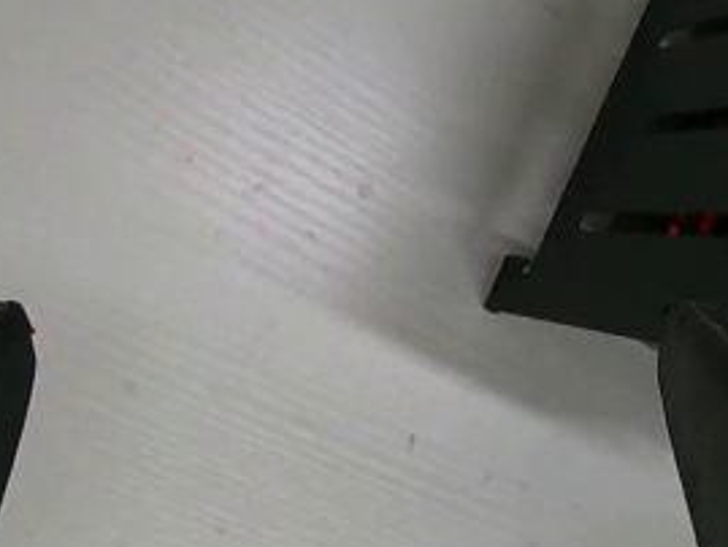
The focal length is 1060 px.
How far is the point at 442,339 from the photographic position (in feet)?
1.12

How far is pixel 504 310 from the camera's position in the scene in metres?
0.33

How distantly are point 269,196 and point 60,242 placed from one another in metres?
0.06

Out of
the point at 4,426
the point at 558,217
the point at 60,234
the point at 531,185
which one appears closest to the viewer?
the point at 4,426

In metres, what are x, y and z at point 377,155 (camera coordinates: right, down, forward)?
(0.004, -0.037, 0.329)

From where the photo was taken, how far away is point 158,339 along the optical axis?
0.31 metres

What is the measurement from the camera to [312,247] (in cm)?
32.4

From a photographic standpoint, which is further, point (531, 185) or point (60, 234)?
point (531, 185)

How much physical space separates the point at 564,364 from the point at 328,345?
0.273 feet

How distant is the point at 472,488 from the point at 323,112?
0.427 ft

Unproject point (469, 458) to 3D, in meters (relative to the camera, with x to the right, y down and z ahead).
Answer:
(0.034, 0.059, 0.346)

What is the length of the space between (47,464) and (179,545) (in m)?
0.05

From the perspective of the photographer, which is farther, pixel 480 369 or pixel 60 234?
pixel 480 369

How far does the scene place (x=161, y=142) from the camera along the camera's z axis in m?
0.31

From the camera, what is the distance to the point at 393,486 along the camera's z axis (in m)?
0.34

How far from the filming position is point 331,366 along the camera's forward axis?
12.91 inches

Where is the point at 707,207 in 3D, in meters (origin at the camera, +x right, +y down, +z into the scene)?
(0.086, -0.017, 0.262)

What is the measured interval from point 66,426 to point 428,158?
0.443 feet

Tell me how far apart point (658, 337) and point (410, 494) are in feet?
0.37

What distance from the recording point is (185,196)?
12.17 inches

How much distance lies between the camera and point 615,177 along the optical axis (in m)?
0.31

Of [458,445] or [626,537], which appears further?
[626,537]

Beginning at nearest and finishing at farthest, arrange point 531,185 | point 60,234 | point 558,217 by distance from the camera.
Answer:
1. point 60,234
2. point 558,217
3. point 531,185
